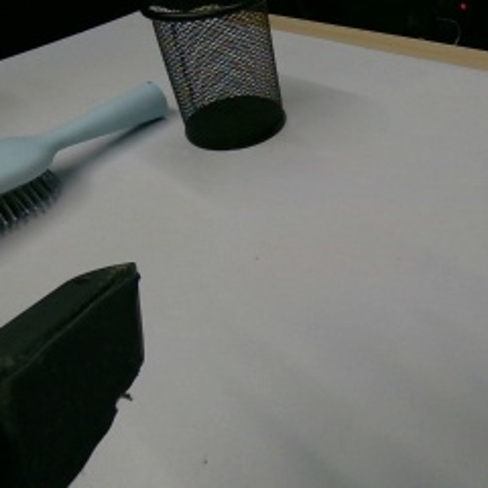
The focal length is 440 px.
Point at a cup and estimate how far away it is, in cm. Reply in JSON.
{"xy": [212, 35], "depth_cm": 28.0}
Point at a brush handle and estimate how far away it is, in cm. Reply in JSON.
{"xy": [137, 106], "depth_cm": 36.3}
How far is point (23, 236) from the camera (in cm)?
28.5
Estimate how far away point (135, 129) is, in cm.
37.8
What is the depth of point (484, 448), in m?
0.161
